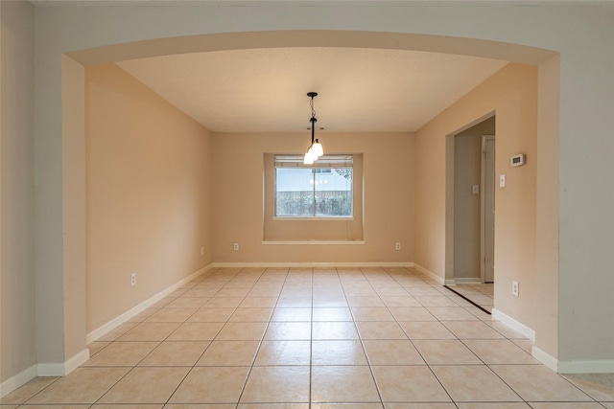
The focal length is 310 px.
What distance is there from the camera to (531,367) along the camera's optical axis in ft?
6.99

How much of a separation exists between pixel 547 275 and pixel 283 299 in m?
2.58

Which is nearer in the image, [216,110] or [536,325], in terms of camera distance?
[536,325]

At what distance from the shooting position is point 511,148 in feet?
9.33

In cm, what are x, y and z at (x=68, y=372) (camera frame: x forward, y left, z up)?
(207, 160, -113)

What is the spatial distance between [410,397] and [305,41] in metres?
2.38

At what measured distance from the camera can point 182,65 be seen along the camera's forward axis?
2898mm

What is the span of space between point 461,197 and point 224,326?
11.9 feet

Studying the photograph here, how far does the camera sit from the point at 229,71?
3.03 meters

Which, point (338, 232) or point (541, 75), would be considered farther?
point (338, 232)

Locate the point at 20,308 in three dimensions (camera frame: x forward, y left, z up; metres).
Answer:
(1.92, 1.79, -0.65)

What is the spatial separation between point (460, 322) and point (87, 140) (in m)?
3.72

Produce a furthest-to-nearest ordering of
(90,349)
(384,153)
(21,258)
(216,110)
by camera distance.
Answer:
(384,153) > (216,110) > (90,349) > (21,258)

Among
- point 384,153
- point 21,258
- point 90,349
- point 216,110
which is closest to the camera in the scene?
point 21,258

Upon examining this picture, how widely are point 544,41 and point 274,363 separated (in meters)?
2.87

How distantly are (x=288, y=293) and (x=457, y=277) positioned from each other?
98.3 inches

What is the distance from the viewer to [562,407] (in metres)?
1.71

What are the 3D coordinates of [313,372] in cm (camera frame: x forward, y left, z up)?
(207, -4, -113)

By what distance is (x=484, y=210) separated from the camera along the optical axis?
4.34 m

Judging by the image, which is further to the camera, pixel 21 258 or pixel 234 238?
pixel 234 238

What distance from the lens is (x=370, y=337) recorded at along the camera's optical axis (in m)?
2.60

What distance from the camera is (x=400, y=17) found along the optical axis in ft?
6.58

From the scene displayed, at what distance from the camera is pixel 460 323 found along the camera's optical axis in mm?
2949
